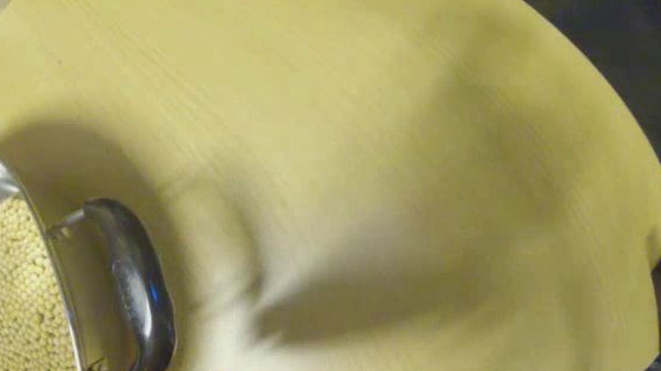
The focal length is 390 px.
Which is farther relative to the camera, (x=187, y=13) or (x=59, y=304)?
(x=187, y=13)

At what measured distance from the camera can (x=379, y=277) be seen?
7.02 inches

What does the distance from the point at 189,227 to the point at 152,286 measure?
0.077m

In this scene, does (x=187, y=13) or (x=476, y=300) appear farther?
(x=187, y=13)

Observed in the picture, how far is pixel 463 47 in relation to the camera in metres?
0.195

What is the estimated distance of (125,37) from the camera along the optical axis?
0.211 meters

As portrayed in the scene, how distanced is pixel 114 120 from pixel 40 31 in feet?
0.476

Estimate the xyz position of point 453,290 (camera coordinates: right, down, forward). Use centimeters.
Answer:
(6.4, 5.4, 17.5)

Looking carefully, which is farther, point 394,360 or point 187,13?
point 187,13

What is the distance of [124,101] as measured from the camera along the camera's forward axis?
202 mm

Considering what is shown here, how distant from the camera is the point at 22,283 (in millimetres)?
179

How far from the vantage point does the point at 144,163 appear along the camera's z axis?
0.636ft

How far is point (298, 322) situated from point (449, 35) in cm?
19.5

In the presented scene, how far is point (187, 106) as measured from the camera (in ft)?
0.649

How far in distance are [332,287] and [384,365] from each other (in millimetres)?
53

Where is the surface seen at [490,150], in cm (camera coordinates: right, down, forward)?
(8.6, -2.3, 18.5)

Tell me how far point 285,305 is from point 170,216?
82mm

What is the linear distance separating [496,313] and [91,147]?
0.255 meters

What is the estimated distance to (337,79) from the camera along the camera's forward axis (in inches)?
7.70

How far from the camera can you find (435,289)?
0.176 meters

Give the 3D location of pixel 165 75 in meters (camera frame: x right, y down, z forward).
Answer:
(-0.092, -0.077, 0.202)
